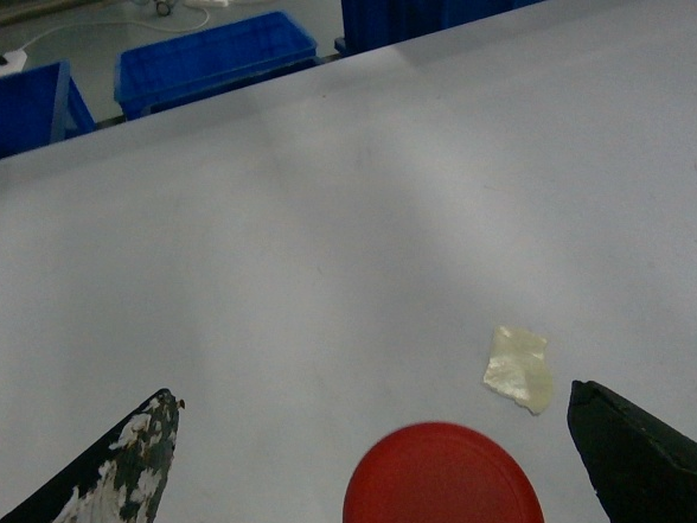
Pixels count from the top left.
**Quick sanity check: is the red cap at x=439, y=498 closer than 4.4 cm to the end effector tips?
1) Yes 2) No**
1

